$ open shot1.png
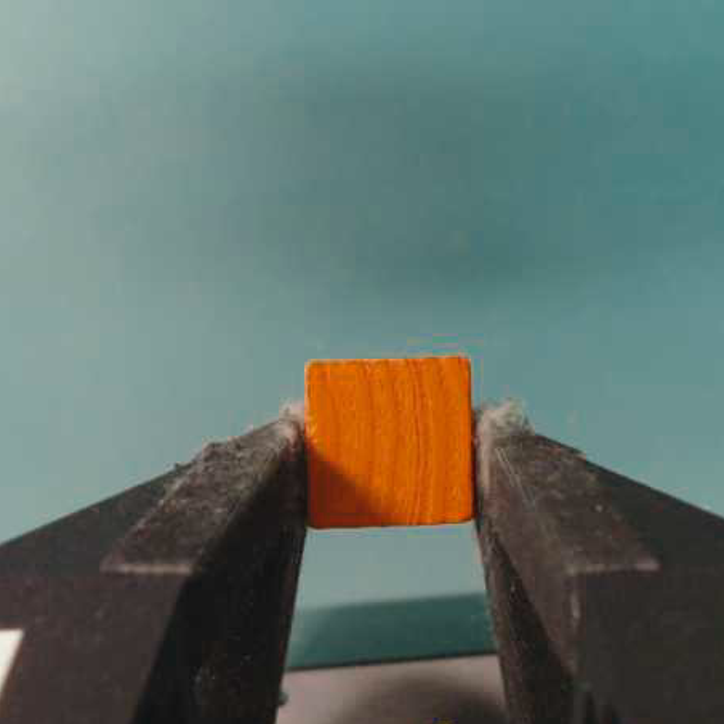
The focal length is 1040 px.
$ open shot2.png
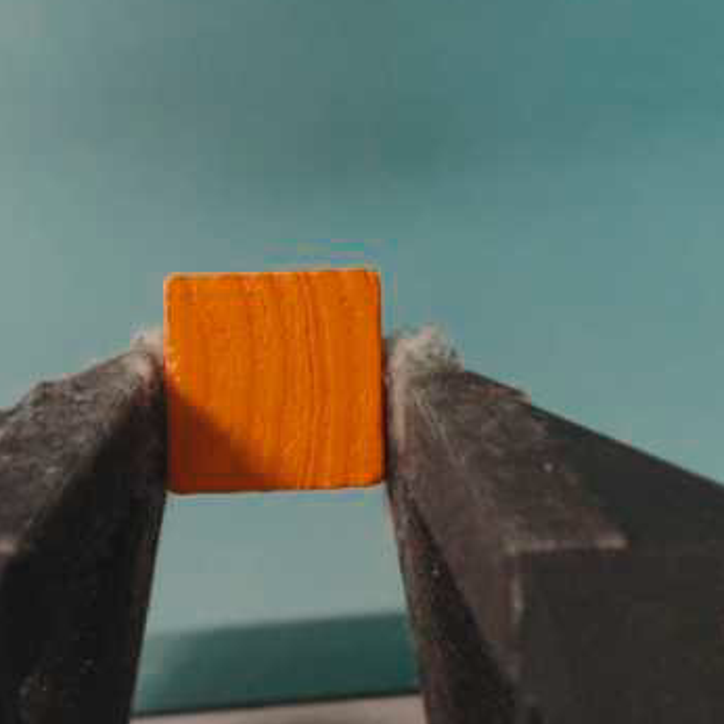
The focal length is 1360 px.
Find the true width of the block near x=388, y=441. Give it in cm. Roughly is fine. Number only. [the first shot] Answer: 2
